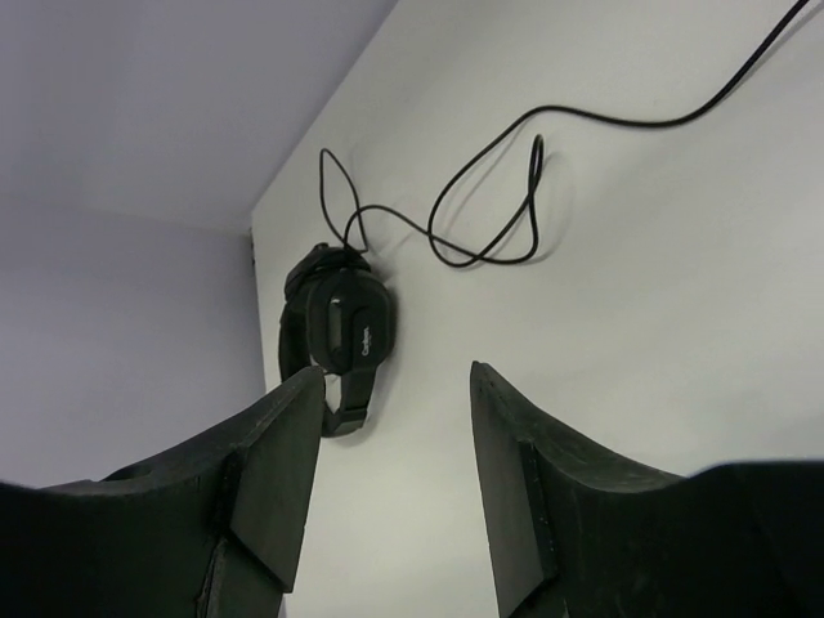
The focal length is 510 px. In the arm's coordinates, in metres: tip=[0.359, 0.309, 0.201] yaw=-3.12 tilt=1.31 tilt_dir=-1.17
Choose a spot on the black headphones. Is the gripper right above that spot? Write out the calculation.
Black headphones: pixel (337, 330)
Where the gripper would land: (690, 397)
Gap right in the picture: about -0.232 m
Gap up in the picture: about 0.067 m
Picture right, in the arm's axes = (cos(yaw), sin(yaw)) = (cos(-3.12), sin(-3.12)) = (-1.000, -0.022)
Picture up, in the arm's axes = (-sin(yaw), cos(yaw)) = (0.022, -1.000)
Move = gap right * picture right + gap up * picture up = -0.232 * (-1.000, -0.022) + 0.067 * (0.022, -1.000) = (0.233, -0.062) m
Target = tip + move = (0.359, 0.309) + (0.233, -0.062) = (0.592, 0.247) m
Distance to move = sqrt(0.233^2 + (-0.062)^2) = 0.241 m
Lined up (within 0.02 m)? 0.241 >= 0.02, so no
